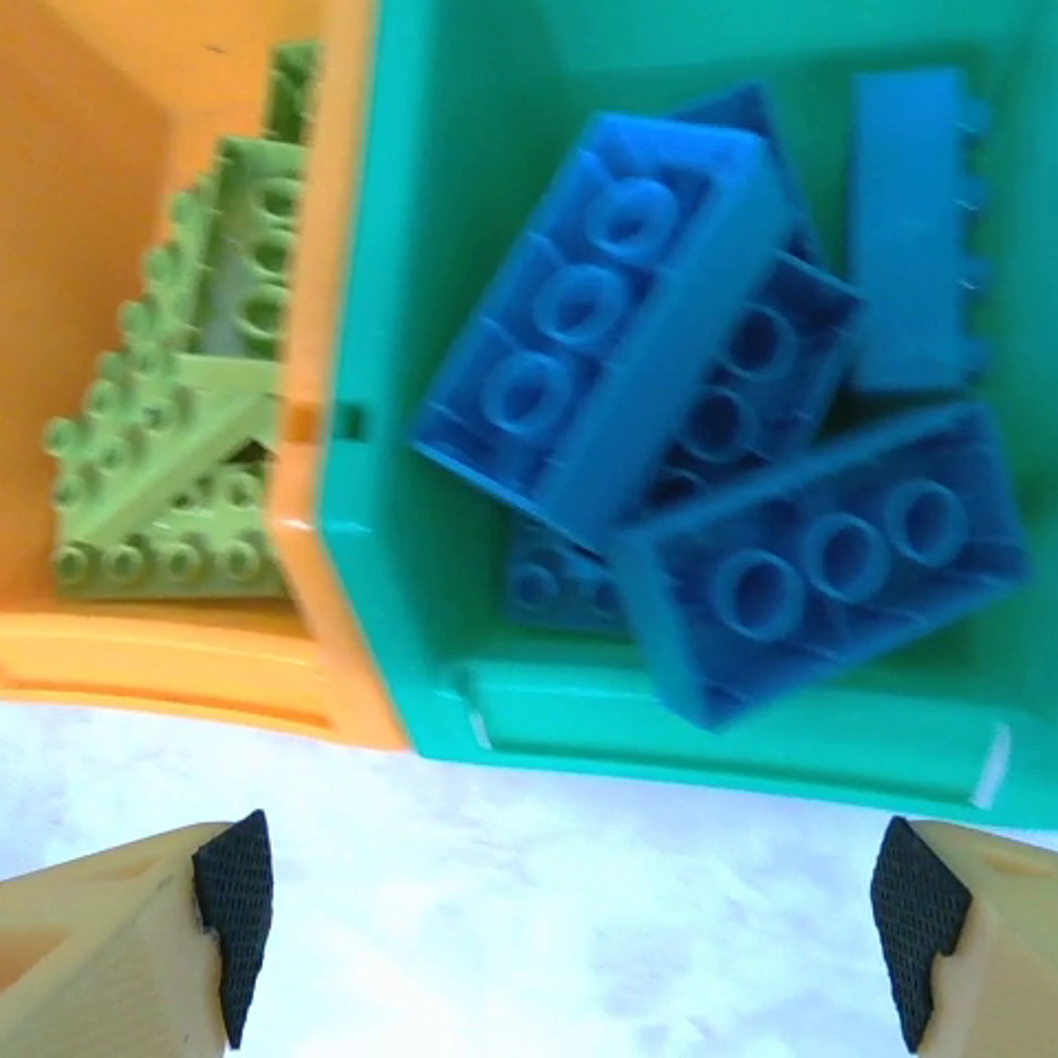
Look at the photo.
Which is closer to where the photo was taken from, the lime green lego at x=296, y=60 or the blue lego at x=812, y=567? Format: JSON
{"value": "blue lego"}
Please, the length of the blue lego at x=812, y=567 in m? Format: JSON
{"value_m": 0.066}
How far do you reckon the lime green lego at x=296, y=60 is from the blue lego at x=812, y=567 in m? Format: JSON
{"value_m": 0.177}
